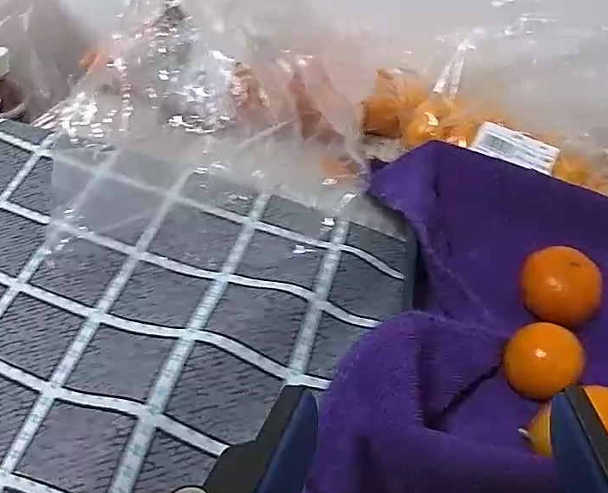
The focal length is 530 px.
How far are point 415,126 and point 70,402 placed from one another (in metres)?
0.294

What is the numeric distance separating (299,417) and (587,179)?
0.329 metres

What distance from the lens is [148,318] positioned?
0.667ft

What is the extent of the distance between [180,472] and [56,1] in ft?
1.682

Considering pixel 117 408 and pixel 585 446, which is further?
pixel 117 408

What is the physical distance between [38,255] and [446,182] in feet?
0.722

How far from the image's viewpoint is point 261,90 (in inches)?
11.44

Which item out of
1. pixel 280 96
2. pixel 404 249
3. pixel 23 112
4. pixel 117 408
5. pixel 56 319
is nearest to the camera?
pixel 117 408

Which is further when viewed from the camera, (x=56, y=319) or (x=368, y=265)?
(x=368, y=265)

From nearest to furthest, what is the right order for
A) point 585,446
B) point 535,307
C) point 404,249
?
point 585,446 < point 535,307 < point 404,249

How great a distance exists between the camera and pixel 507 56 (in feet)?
1.180

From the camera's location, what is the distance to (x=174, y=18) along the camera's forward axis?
11.83 inches

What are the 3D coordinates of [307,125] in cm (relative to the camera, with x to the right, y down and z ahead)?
(0.0, -6.9, 29.6)

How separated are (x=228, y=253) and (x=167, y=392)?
8.2cm

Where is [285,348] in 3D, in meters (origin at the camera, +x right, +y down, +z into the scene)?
(-0.008, 0.039, 0.202)

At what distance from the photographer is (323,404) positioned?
164 millimetres

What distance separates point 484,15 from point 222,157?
0.233 metres

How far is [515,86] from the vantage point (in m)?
0.362

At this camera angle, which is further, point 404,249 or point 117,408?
point 404,249

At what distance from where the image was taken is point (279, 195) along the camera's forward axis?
27.8 centimetres

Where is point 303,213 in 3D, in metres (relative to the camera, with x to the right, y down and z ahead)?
(-0.001, -0.017, 0.272)

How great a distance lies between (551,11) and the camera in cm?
34.2

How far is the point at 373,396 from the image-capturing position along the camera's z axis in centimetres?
15.3
